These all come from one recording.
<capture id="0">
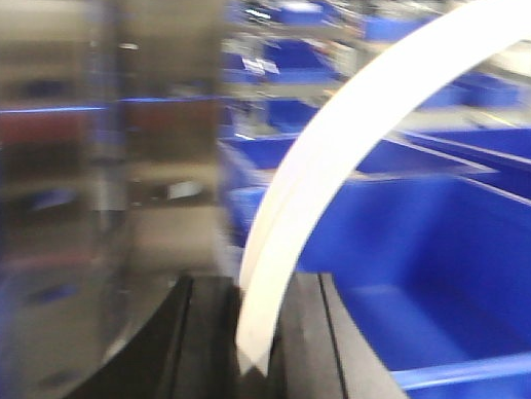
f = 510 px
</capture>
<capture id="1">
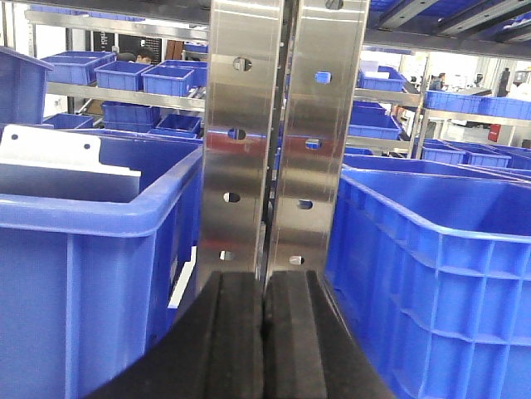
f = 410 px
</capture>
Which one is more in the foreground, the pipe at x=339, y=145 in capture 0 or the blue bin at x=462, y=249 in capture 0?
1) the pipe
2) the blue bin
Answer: 1
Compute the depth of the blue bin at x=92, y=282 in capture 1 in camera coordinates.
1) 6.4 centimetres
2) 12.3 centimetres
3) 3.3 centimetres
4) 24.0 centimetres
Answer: 4
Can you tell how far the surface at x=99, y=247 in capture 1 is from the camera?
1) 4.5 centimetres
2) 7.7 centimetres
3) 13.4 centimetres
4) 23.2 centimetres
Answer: 4
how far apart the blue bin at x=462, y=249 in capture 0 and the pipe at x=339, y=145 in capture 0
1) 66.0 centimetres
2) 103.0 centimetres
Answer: 1
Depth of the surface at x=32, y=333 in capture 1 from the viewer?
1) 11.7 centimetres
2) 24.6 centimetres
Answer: 2
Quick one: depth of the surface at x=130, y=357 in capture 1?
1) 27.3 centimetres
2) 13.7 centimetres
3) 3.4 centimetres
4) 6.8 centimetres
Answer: 1
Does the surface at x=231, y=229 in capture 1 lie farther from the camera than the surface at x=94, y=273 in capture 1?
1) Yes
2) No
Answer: 1
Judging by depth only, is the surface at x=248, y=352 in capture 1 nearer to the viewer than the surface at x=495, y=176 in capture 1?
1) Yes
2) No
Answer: 1
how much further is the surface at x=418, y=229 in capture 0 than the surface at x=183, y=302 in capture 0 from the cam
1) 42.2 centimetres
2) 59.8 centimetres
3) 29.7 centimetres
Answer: 2
